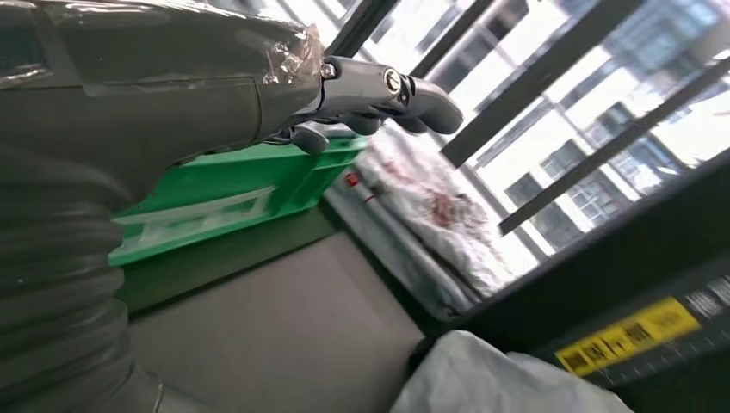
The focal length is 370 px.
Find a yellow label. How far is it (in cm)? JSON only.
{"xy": [662, 322], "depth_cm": 26.4}
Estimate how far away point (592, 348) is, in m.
0.289
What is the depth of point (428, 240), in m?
0.494
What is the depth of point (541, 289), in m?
0.303
